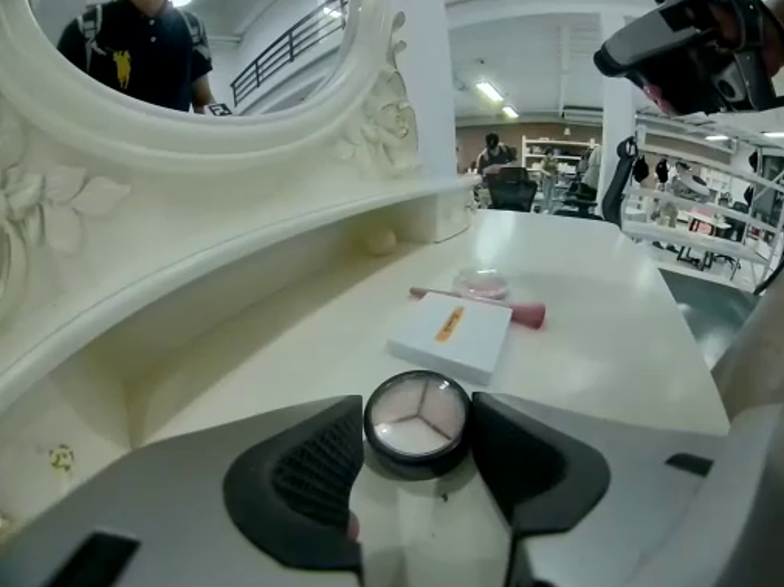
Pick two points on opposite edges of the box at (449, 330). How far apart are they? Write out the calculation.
Physical size ≈ 7.1 cm
Endpoints: (405, 315), (501, 349)
Size in pixels = √((501 − 405)² + (349 − 315)²) = 102 px
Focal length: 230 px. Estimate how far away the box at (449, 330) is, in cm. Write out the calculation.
Distance from the camera = focal length × physical size ÷ size in pixels = 230 × 7.1 ÷ 102 = 16.0 cm
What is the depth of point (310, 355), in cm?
15.7
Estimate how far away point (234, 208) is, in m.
0.192
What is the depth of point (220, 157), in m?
0.157
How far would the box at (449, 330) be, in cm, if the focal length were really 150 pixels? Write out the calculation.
Distance from the camera = focal length × physical size ÷ size in pixels = 150 × 7.1 ÷ 102 = 10.4 cm
